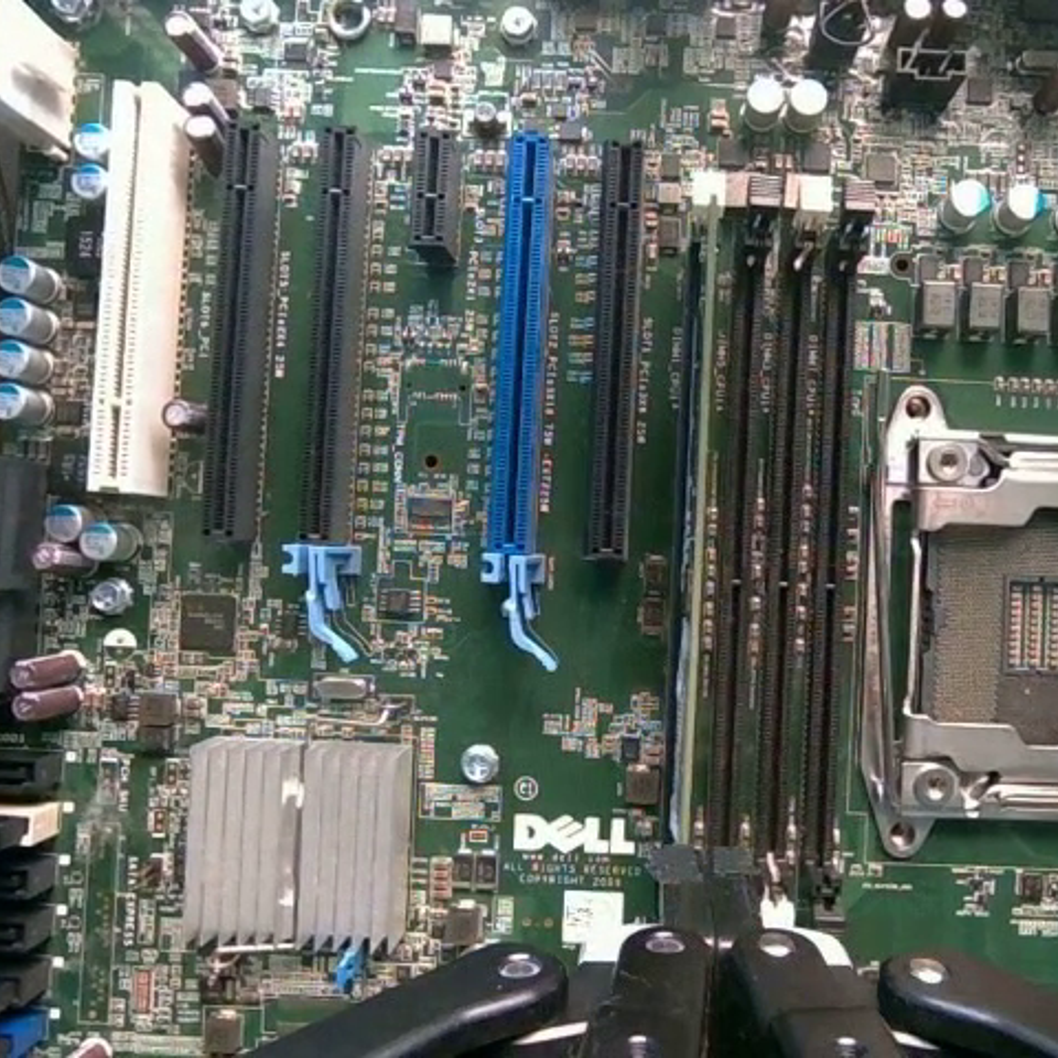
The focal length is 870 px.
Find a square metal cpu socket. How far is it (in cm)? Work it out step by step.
Location: (1050, 629)
Opposite edges: (1043, 820), (1054, 437)
Size in the image = sqrt((1054 - 1043)^2 + (820 - 437)^2) = 383 px
True size ≈ 8.3 cm
Distance from the camera = focal length * true size / size in the image = 870 * 8.3 / 383 = 18.9 cm
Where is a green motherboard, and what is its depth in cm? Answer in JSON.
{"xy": [512, 774], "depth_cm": 19.0}
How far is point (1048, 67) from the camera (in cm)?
19.4
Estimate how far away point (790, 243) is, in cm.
18.7
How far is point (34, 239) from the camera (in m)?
0.192
